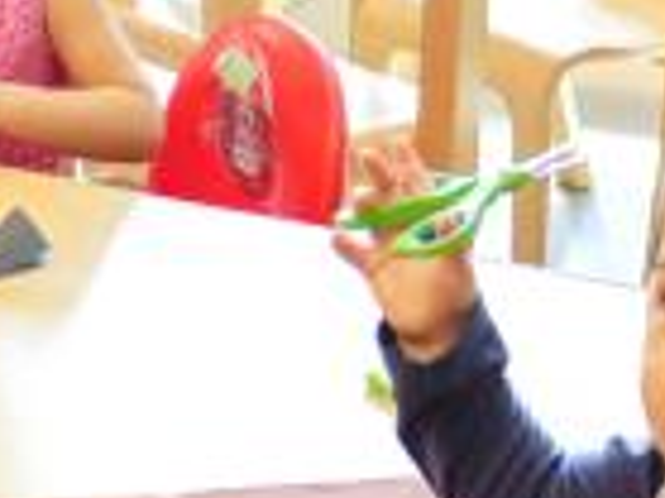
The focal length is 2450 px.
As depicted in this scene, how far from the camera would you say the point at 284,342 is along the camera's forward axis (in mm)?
1358

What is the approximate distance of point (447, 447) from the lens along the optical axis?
1.12 meters

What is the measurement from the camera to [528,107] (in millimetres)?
2883

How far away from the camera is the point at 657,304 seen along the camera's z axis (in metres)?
0.97

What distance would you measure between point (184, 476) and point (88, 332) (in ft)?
0.60

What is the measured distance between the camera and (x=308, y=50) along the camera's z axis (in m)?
1.69

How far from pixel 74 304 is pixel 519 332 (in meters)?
0.25

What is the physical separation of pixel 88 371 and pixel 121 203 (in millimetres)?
255

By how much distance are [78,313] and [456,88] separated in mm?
1346

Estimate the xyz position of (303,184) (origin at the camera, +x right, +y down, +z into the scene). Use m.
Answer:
(-0.02, -0.04, 1.70)

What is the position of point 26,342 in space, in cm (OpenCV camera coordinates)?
(-17, 5, 134)

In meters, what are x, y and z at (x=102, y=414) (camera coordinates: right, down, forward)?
(-0.12, 0.09, 1.26)

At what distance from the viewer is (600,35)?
291cm

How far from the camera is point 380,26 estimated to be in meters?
3.06

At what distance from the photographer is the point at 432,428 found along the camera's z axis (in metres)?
1.13

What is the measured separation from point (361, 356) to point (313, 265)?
4.9 inches

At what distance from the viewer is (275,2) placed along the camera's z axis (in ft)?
10.8
